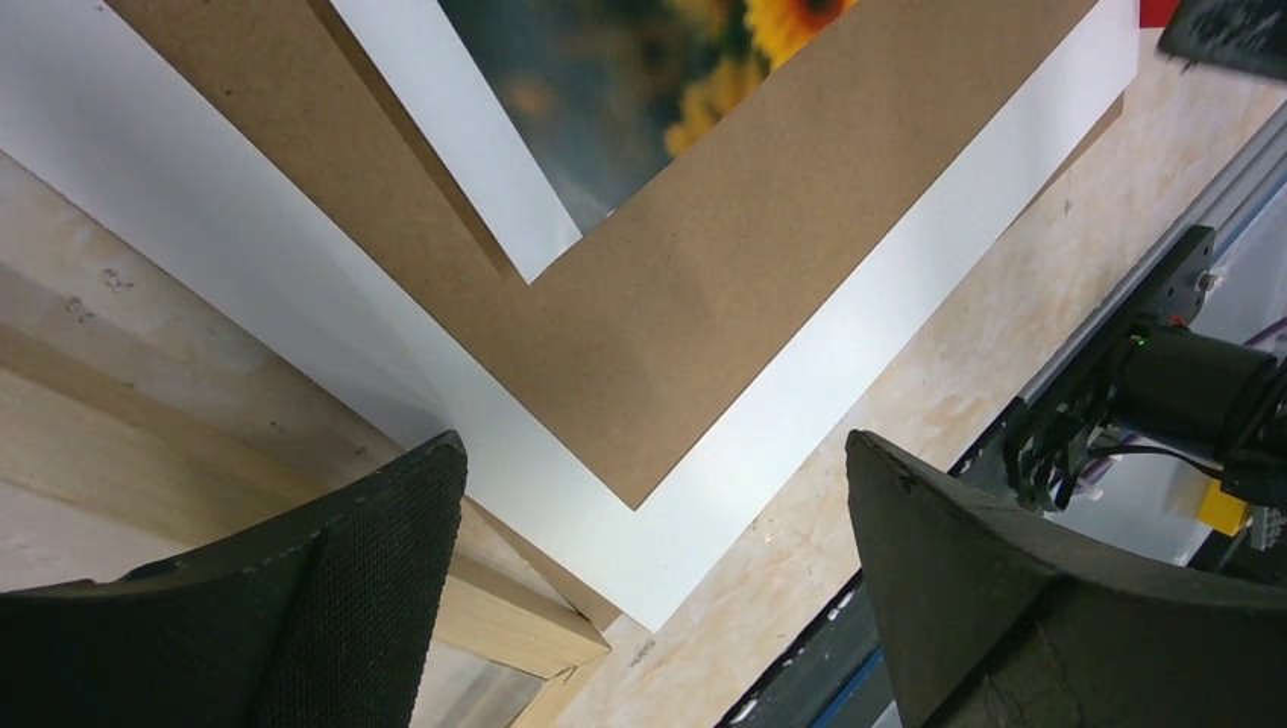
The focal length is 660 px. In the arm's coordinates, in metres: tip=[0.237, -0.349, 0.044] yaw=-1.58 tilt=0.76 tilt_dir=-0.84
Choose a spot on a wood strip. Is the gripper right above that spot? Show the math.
Wood strip: pixel (100, 448)
Spot straight below the gripper: (589, 402)
Error right in the image: about -0.095 m
Error up in the image: about 0.022 m, after correcting for the viewing angle (in raw pixels, the point is below the landing spot)
Image right, in the arm's axes = (cos(yaw), sin(yaw)) = (cos(-1.58), sin(-1.58)) = (-0.009, -1.000)
Image up, in the arm's axes = (-sin(yaw), cos(yaw)) = (1.000, -0.009)
Move = error right * image right + error up * image up = -0.095 * (-0.009, -1.000) + 0.022 * (1.000, -0.009) = (0.023, 0.095) m
Target = tip + move = (0.237, -0.349) + (0.023, 0.095) = (0.260, -0.254) m
Length of the move = sqrt(0.023^2 + 0.095^2) = 0.098 m
Lined up (within 0.02 m)? 0.098 >= 0.02, so no
